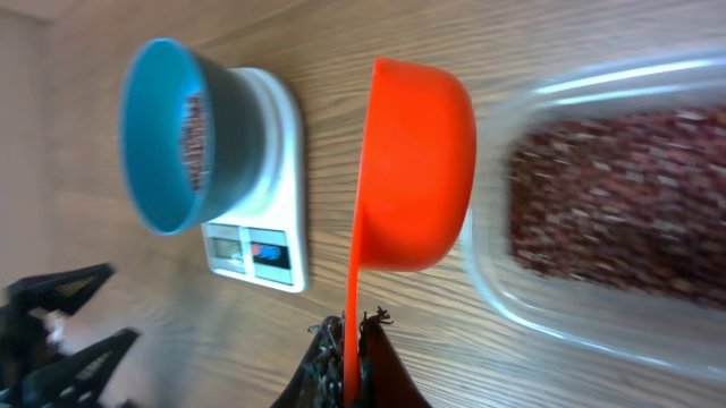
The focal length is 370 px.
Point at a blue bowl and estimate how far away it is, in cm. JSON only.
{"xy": [172, 74], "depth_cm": 35.3}
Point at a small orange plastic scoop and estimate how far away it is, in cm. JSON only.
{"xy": [420, 137], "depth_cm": 9.7}
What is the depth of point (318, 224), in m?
0.35
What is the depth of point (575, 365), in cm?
22.4
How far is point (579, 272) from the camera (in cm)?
19.6
